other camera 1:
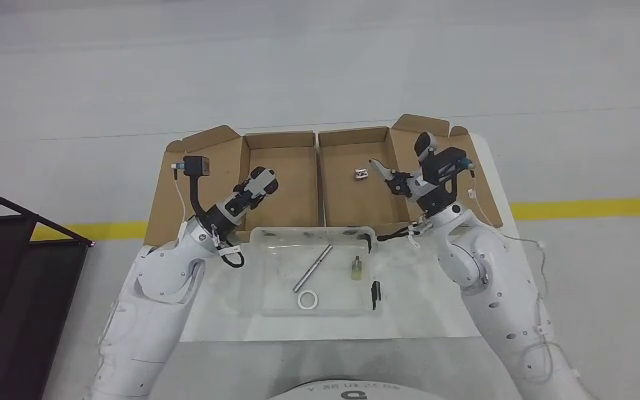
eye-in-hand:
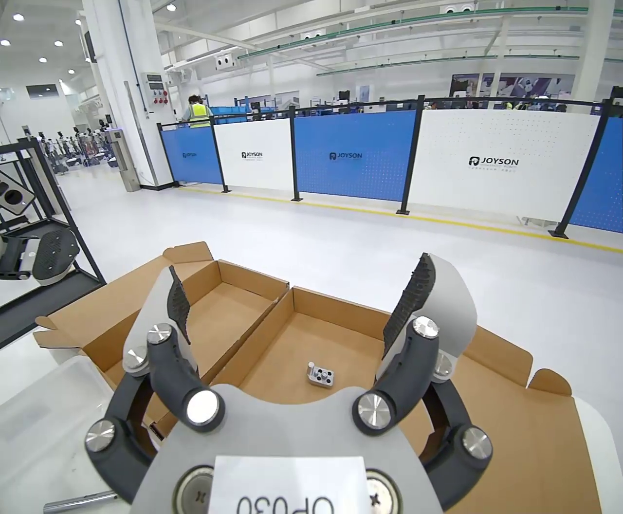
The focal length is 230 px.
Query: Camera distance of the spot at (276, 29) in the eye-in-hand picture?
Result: The spot at (276, 29) in the eye-in-hand picture sits about 5.0 metres away.
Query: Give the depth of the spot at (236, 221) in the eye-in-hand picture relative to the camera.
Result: 2.5 metres or so.
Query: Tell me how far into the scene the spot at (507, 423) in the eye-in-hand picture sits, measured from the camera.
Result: 0.3 metres or so.
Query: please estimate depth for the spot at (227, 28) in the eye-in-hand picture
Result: 4.9 metres, roughly.
